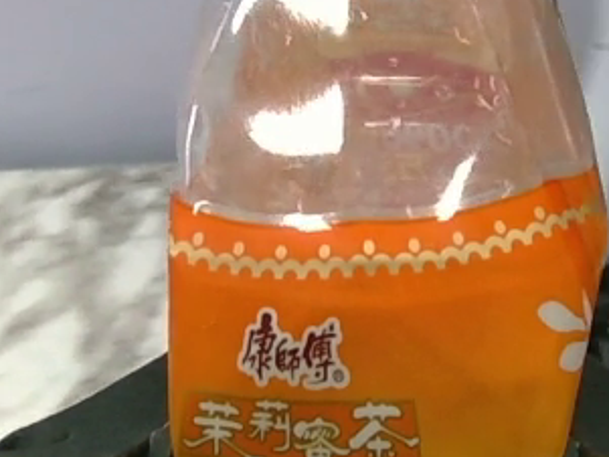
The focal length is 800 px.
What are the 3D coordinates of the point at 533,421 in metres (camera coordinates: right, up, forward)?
(0.022, -0.019, 0.074)

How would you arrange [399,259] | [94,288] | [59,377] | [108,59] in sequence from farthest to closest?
[108,59]
[94,288]
[59,377]
[399,259]

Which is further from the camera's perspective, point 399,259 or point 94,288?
point 94,288

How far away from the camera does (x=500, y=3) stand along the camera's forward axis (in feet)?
0.247

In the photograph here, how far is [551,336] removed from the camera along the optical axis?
73 millimetres

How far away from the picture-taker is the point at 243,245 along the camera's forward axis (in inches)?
2.86

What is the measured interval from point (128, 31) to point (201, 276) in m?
0.802

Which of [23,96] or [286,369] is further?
[23,96]

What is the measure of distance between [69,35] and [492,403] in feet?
2.744

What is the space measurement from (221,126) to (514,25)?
30mm

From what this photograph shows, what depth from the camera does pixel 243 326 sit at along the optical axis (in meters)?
0.074

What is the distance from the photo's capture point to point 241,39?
78 mm

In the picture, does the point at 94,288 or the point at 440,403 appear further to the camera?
the point at 94,288

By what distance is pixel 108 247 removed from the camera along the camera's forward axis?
0.827 m

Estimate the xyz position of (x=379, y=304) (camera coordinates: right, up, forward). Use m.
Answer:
(0.007, -0.007, 0.071)

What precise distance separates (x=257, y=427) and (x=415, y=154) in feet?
0.096

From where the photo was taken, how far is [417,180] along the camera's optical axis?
0.072 m

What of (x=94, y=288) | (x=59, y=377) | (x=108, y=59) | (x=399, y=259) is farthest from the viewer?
(x=108, y=59)

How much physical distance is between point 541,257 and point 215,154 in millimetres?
32

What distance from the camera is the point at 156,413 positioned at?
8.7 cm

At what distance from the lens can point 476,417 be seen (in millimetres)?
74

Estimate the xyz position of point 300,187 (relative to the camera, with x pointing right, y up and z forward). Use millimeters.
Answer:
(0, 4, 73)

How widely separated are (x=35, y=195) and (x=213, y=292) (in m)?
0.862
